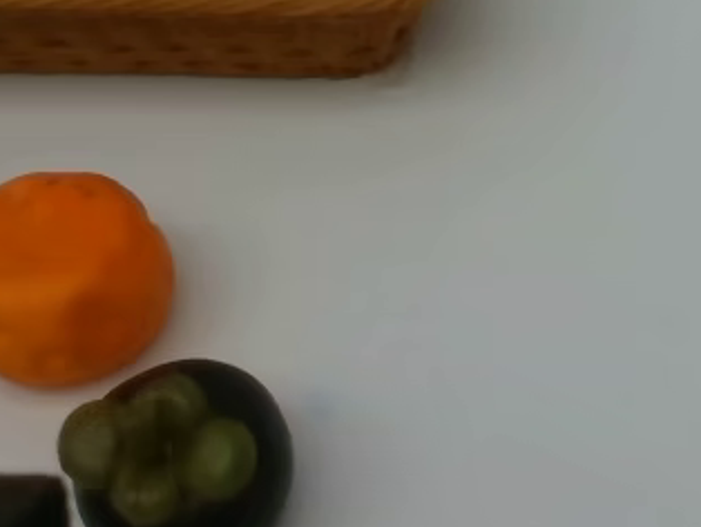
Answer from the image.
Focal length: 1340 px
What depth would a depth sensor at the camera report for the spot at pixel [85, 445] in centimeters? Digits only.

38.8

What depth would a depth sensor at the camera report for the mangosteen at [184, 465] in centimeters? Digits only.

38.6

What depth would a depth sensor at the camera report for the spot at pixel [50, 126] in centimeters? Digits only.

55.7

What depth would a depth sensor at the camera report for the spot at pixel [59, 360] in centimeters? Digits only.

44.6

What depth would a depth sensor at the camera report for the spot at pixel [108, 365] in centimeters? Digits only.

45.8

What depth would a depth sensor at the camera report for the spot at pixel [329, 311] in centimeters? Digits only.

47.6

Distance of the spot at pixel [311, 307] from the lens in centimeters? Digits only.

47.9

Does the spot at pixel [552, 400] lie beyond 97 cm of the camera? (yes/no)

No

